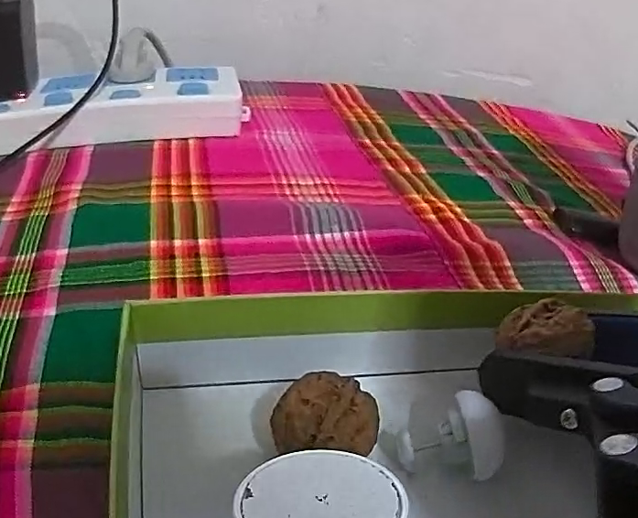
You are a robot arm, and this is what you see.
* **the white cap at <319, 512> depth (from camera):** 0.098 m.
* **the smooth walnut at <323, 415> depth from viewpoint:** 0.137 m.
* **range to the wrinkled walnut at <546, 327>:** 0.150 m.
* **the spot at pixel <204, 456> → the black charger at <2, 46> length:** 0.279 m.
* **depth reading for the white power strip at <98, 114>:** 0.304 m.
